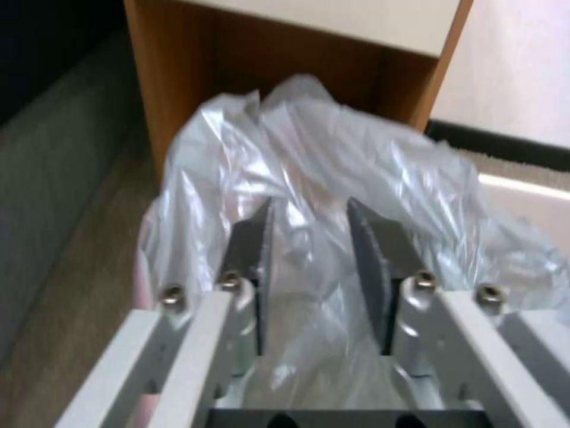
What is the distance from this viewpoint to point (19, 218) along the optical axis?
369 millimetres

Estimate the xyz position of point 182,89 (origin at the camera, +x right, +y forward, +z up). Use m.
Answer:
(-0.179, 0.502, 0.161)

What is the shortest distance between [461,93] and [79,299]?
2.641ft

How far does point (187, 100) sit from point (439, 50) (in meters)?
0.411

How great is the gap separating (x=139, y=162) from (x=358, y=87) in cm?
47.1

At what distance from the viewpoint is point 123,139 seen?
580 mm

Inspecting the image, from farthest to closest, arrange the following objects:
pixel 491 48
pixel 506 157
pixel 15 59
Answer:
pixel 506 157
pixel 491 48
pixel 15 59

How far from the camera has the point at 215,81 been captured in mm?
637

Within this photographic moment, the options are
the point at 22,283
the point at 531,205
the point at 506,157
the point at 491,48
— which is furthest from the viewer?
the point at 506,157

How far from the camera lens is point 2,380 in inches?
13.88

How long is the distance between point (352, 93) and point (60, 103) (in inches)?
20.91

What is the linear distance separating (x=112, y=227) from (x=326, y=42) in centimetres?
48.5

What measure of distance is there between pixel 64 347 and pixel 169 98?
12.04 inches

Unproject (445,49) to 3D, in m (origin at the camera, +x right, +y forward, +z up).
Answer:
(0.176, 0.314, 0.134)

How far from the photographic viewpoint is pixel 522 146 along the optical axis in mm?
696

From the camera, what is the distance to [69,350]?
14.98 inches

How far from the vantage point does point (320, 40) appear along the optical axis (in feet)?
1.958

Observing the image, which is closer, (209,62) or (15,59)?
(15,59)

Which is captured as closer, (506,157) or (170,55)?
(170,55)

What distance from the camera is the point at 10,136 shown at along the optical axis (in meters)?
0.346

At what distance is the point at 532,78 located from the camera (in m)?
0.619

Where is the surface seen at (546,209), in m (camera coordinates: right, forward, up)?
(0.185, 0.201, 0.002)
